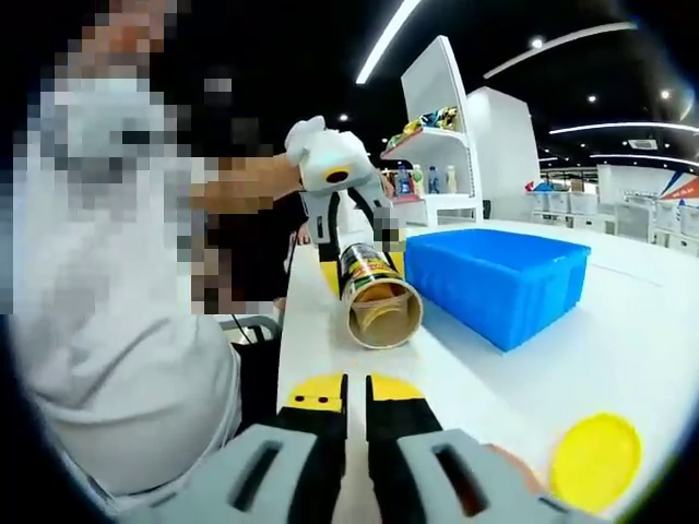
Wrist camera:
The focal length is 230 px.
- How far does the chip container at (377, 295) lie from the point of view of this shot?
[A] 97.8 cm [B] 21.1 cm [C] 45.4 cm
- [B]
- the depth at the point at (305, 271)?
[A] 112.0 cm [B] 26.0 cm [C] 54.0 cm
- [C]
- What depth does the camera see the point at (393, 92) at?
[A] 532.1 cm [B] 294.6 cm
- [B]
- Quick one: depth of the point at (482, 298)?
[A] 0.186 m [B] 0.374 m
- [A]
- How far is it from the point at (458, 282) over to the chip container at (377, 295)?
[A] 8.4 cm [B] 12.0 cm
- [A]
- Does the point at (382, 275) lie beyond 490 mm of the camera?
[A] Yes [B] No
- [B]
